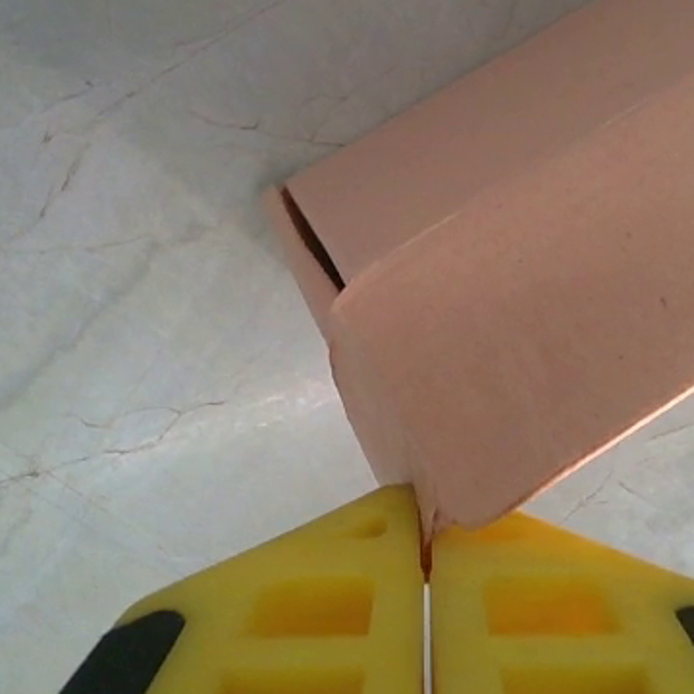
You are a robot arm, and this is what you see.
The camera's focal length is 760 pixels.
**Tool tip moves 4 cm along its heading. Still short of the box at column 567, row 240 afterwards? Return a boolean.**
False

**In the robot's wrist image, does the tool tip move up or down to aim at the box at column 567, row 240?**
up

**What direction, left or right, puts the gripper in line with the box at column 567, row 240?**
right

